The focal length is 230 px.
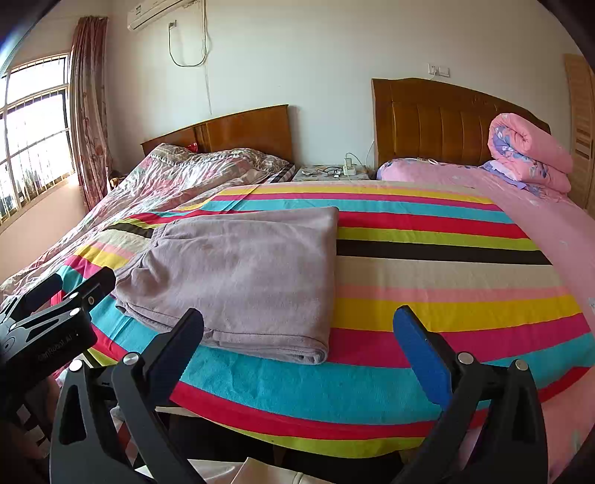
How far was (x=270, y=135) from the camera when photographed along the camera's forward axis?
1587mm

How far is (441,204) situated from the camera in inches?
17.93

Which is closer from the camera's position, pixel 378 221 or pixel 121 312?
pixel 121 312

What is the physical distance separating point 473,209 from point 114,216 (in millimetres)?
1798

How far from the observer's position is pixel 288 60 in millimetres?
1276

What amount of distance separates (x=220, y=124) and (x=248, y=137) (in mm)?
271

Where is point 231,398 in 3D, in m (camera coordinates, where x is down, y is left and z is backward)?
(0.142, 0.063, -0.173)

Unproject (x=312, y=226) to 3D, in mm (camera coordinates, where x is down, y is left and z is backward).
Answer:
(-29, -20, -339)

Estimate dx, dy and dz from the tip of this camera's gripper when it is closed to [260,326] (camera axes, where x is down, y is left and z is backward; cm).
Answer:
(3.6, 3.6, -6.9)

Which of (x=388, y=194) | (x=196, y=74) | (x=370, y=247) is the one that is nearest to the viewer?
(x=370, y=247)

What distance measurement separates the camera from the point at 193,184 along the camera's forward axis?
1385 mm

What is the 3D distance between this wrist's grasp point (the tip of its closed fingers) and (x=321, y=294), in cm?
10.0

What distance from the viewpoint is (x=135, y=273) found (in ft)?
0.863

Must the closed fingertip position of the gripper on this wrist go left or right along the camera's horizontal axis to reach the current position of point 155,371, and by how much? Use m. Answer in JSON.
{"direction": "left", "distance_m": 0.052}

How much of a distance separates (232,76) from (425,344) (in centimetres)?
198.4

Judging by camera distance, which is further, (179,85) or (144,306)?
(179,85)

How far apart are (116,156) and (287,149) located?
79.85 inches

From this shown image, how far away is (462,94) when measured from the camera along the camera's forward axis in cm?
105.2

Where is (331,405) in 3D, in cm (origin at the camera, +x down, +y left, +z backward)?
(13.7, -2.8, -16.3)

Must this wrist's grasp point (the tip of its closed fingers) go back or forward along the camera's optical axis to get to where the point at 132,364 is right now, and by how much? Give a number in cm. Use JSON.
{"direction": "back", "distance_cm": 7.2}

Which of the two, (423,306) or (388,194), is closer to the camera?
(423,306)

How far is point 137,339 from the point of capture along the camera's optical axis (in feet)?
0.767

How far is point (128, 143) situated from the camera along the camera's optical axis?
1796 millimetres

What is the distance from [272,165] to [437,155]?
3.808 feet

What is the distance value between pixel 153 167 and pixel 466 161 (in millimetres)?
2402

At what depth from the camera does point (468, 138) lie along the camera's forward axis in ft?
3.799

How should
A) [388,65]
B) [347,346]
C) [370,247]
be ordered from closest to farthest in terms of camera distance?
[347,346]
[370,247]
[388,65]
